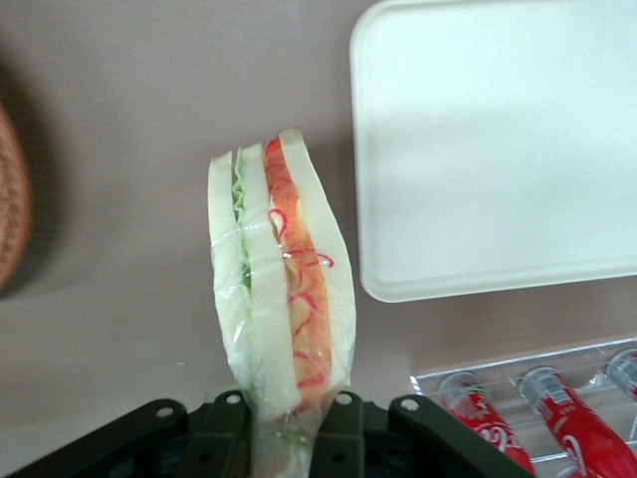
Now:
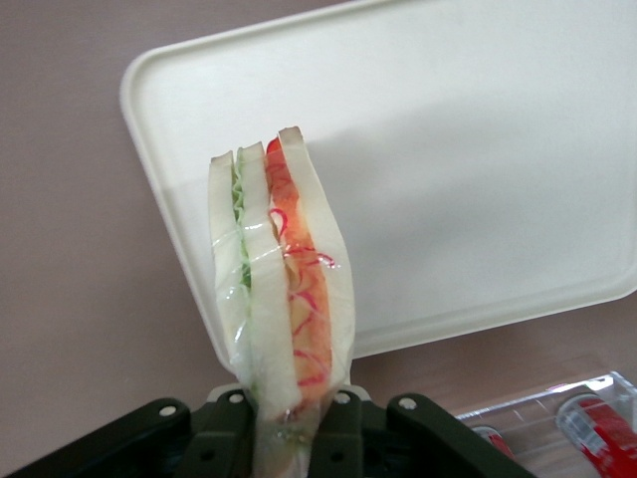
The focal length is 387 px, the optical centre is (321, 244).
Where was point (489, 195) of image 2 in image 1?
[610, 168]
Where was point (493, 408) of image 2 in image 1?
[561, 352]
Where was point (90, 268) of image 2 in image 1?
hidden
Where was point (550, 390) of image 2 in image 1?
[610, 342]
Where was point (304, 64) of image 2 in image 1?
[498, 34]
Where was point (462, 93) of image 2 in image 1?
[615, 76]
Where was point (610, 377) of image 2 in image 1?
out of view
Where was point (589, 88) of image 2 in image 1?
out of view
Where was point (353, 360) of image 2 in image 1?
[463, 297]
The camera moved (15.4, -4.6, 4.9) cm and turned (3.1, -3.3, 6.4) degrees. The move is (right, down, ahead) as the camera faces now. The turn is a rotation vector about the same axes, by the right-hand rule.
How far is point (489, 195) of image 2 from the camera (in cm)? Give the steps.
Same point in image 1: (610, 168)
Lens distortion: small
Without the rotation = (610, 168) rotated by (-3.1, 3.3, -6.4) degrees = (633, 153)
Disparity in x = 633 - 489 = 144 px
Pixels from centre = 633 - 321 = 312 px
Depth = (focal length × move right - pixels from centre × move ahead) / disparity = (387 × 15.4 - 312 × 4.9) / 144 = (5959.8 - 1528.8) / 144 = 4431 / 144 = 30.8 cm
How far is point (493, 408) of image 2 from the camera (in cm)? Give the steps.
Same point in image 1: (561, 352)
Lens distortion: small
Without the rotation = (561, 352) rotated by (-3.1, 3.3, -6.4) degrees = (610, 349)
Disparity in x = 610 - 493 = 117 px
Pixels from centre = 610 - 321 = 289 px
Depth = (focal length × move right - pixels from centre × move ahead) / disparity = (387 × 15.4 - 289 × 4.9) / 117 = (5959.8 - 1416.1) / 117 = 4543.7 / 117 = 38.8 cm
